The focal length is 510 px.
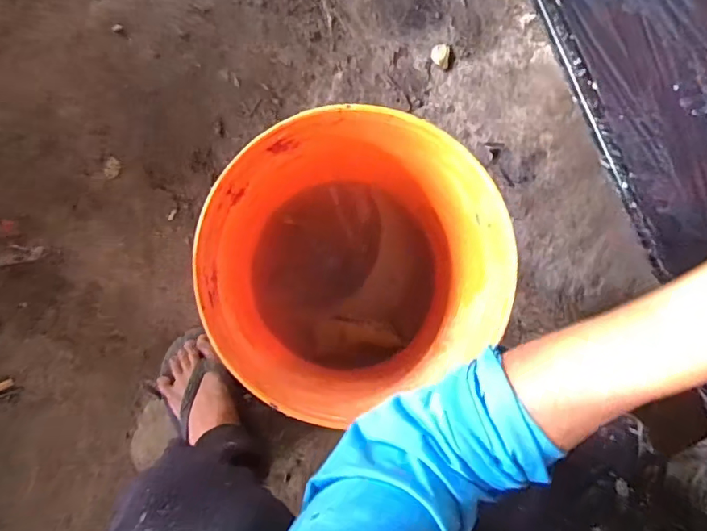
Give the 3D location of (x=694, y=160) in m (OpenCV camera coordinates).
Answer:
(0.252, -0.077, 0.373)

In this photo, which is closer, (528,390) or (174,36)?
(528,390)

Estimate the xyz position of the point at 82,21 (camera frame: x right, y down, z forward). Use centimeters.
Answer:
(-40.6, -36.5, 75.7)

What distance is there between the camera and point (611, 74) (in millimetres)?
407

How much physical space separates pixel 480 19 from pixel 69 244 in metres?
0.738

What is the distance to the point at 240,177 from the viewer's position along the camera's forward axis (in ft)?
1.658

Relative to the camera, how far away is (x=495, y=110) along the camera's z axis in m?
0.819

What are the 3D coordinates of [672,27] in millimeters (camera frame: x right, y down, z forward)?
(213, -158, 337)

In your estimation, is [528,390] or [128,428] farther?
[128,428]

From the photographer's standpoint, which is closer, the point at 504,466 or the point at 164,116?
the point at 504,466

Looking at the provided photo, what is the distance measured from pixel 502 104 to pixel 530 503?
1.926ft

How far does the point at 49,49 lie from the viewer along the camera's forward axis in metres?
0.750

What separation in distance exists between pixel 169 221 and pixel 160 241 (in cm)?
3.7

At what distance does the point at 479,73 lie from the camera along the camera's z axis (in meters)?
0.824

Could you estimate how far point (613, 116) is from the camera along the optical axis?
1.403 feet

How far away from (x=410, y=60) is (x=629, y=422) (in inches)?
23.66

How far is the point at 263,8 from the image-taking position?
788 millimetres

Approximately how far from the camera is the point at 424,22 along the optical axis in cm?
81.9

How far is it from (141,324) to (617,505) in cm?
67.8

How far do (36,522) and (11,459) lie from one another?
10.3cm

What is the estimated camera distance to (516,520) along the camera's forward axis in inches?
21.77
